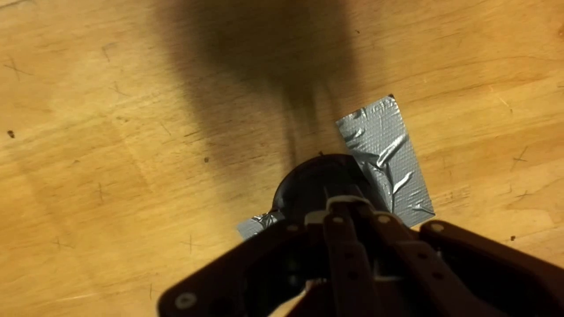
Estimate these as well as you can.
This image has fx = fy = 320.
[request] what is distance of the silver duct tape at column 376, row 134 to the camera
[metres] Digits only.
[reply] 0.260
